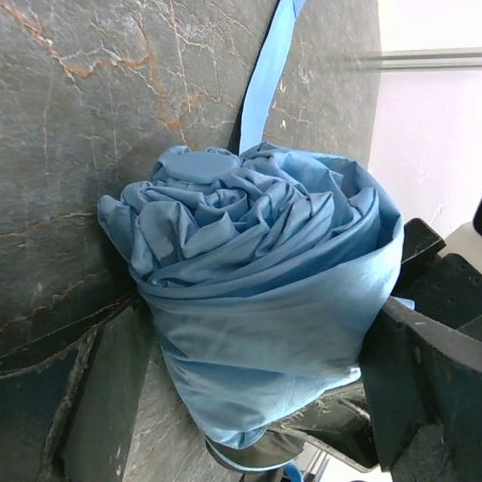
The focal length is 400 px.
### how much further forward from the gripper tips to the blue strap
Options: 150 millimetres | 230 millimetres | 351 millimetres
150 millimetres

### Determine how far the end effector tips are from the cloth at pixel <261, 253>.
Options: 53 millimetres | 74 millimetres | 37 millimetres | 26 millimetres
53 millimetres

